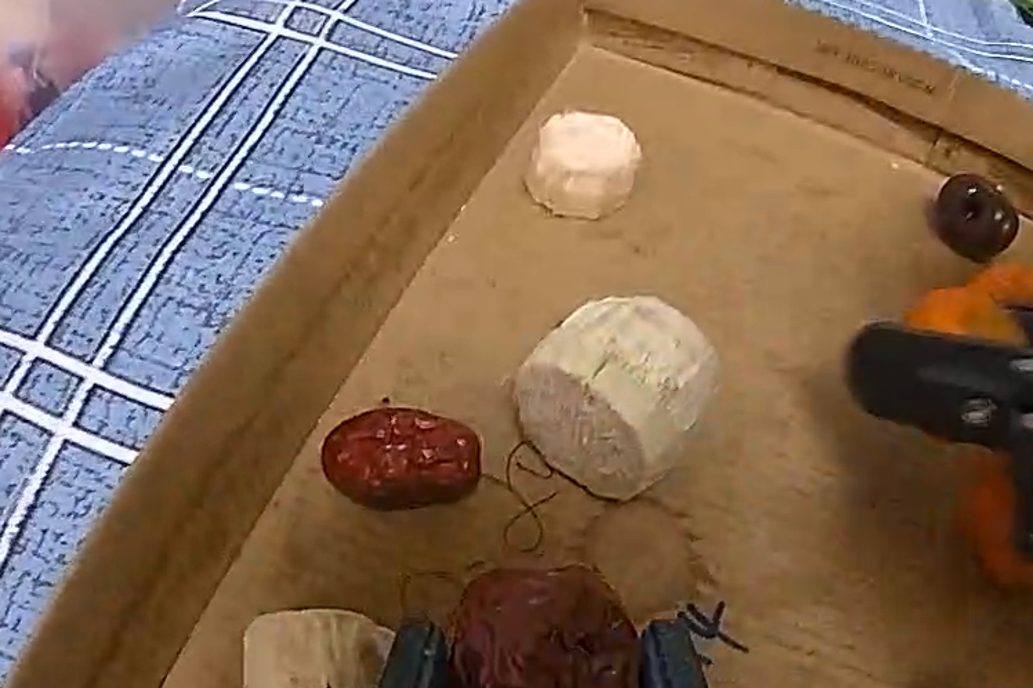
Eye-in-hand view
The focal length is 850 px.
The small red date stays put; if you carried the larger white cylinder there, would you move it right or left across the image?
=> left
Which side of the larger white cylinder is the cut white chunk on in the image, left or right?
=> left
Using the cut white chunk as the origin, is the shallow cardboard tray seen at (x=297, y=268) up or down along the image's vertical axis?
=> up
